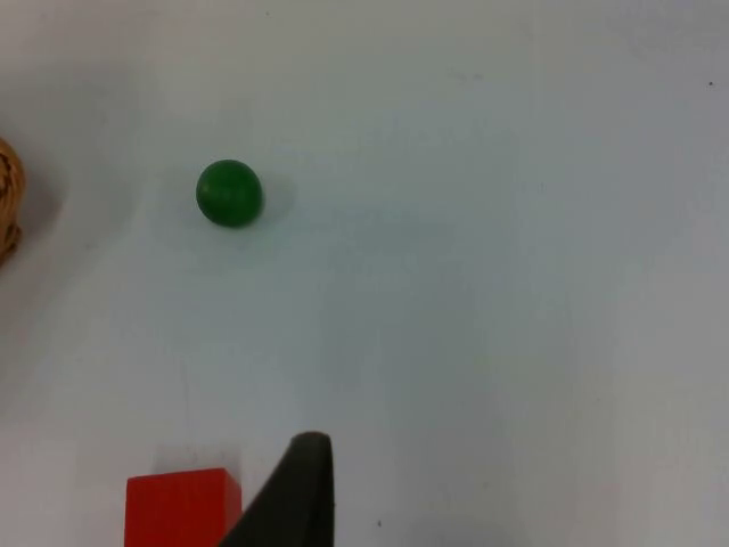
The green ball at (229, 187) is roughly 4.3 centimetres across.
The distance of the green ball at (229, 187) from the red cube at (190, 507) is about 20.6 centimetres.
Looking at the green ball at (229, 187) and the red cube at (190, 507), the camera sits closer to the red cube.
